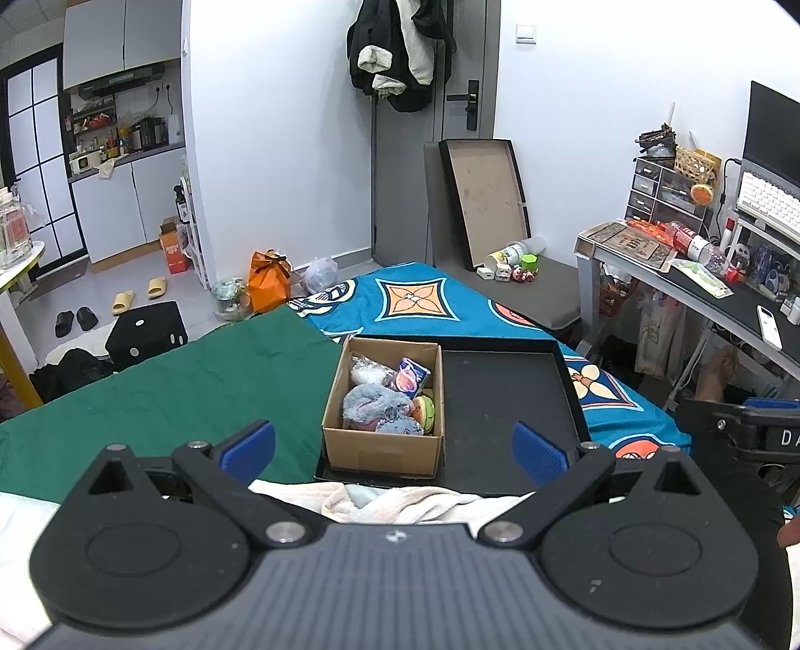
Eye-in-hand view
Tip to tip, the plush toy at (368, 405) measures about 100 millimetres.
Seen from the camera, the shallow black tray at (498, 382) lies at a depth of 652 millimetres.
